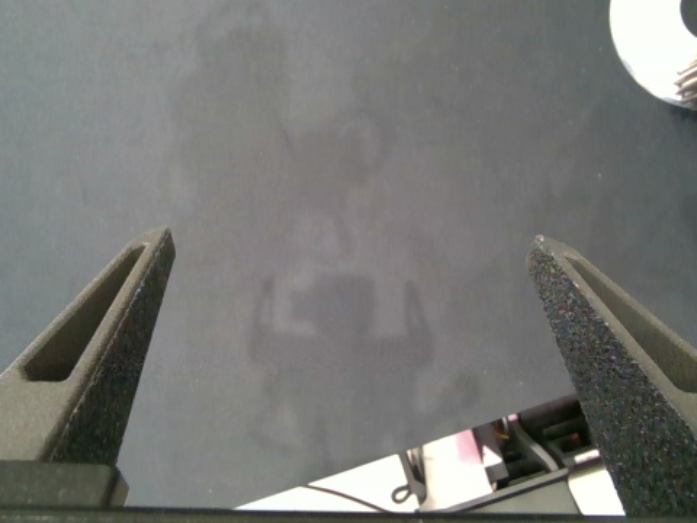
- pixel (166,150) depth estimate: 0.344 meters
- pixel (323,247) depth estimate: 0.352 meters
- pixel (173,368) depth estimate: 0.349 meters
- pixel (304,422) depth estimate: 0.354 meters
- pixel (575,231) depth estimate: 0.358 meters
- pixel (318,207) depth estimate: 0.351 meters
